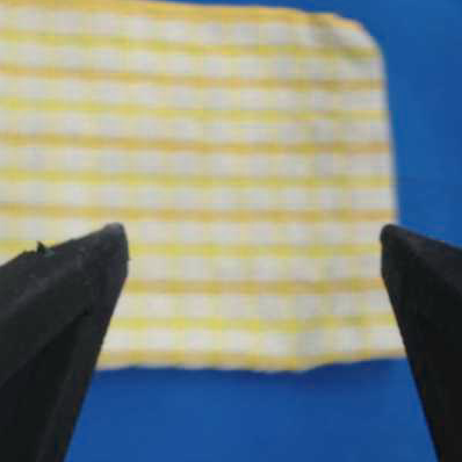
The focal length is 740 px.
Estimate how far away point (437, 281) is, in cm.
12.6
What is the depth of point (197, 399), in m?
0.256
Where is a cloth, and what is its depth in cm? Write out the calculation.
Pixel: (53, 114)
Opposite edges: (140, 363), (148, 1)
Size in the image = sqrt((148 - 140)**2 + (363 - 1)**2) = 362 px
Real size ~ 13.5 cm
Depth = focal length * real size / size in the image = 740 * 13.5 / 362 = 27.6 cm
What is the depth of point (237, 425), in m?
0.256
